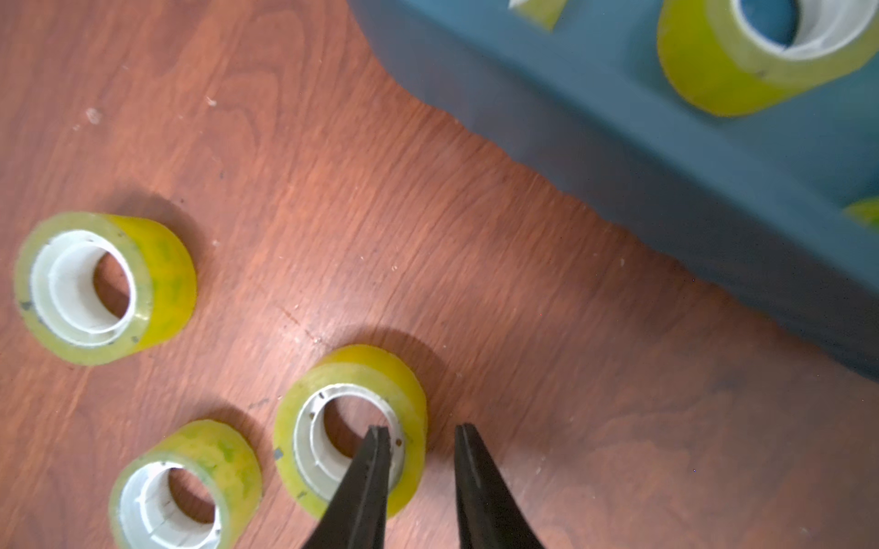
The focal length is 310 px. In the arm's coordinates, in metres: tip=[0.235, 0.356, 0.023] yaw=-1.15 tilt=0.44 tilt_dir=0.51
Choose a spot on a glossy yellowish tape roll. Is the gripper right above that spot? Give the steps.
Glossy yellowish tape roll: pixel (206, 449)
Spot straight below the gripper: (430, 447)
Offset right in the picture ≈ -0.076 m
Offset up in the picture ≈ -0.006 m
Picture right, in the arm's axes = (cos(yaw), sin(yaw)) = (cos(-1.15), sin(-1.15)) = (0.408, -0.913)
Picture up, in the arm's axes = (-sin(yaw), cos(yaw)) = (0.913, 0.408)
Move = offset right · picture right + offset up · picture up = -0.076 · (0.408, -0.913) + (-0.006) · (0.913, 0.408) = (-0.036, 0.067) m
Goal = tip + move = (0.235, 0.356) + (-0.036, 0.067) = (0.199, 0.423) m
Length of the move = √((-0.036)² + 0.067²) = 0.076 m
Lined up (within 0.02 m)? 0.076 ≥ 0.02, so no
